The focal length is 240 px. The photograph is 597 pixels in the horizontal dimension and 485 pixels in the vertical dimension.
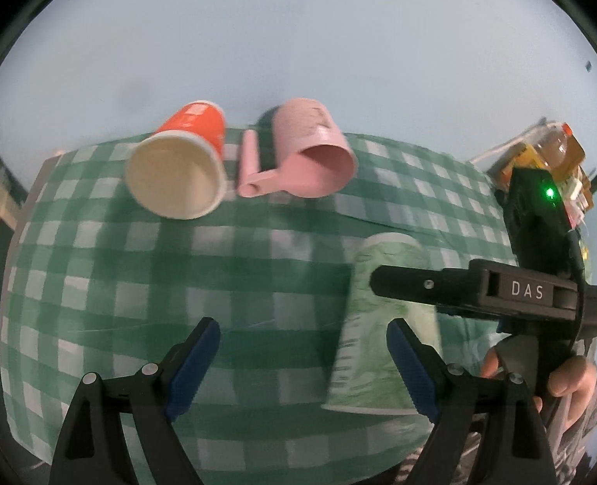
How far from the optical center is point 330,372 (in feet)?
0.563

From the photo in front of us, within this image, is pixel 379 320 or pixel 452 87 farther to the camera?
pixel 452 87

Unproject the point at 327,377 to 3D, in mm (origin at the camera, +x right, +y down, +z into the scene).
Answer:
(23, 108, 169)

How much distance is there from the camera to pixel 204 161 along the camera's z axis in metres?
0.174

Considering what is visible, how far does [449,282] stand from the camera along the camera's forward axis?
0.097 meters

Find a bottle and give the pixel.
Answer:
[552,152]

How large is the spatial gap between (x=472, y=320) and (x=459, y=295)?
0.692ft

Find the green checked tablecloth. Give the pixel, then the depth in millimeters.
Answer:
(226,280), 188 millimeters

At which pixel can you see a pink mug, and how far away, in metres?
[308,163], 0.253 metres

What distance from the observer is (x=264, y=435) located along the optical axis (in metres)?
0.136

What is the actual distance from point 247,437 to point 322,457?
0.210ft

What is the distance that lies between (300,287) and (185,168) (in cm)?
14.5

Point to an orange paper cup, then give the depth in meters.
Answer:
(179,171), 0.186 meters

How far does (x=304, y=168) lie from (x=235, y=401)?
0.230m

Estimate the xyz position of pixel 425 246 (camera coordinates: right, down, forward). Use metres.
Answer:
(0.153, 0.004, 0.261)

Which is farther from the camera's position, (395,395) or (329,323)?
(329,323)

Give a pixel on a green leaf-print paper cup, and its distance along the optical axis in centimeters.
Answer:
(377,342), 13.3 centimeters

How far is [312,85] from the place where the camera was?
249 millimetres

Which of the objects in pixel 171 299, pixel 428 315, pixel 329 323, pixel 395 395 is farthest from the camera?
pixel 329 323

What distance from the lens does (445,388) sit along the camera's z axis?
5.7 cm

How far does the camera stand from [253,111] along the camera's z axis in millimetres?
270

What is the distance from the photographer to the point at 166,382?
0.061 metres
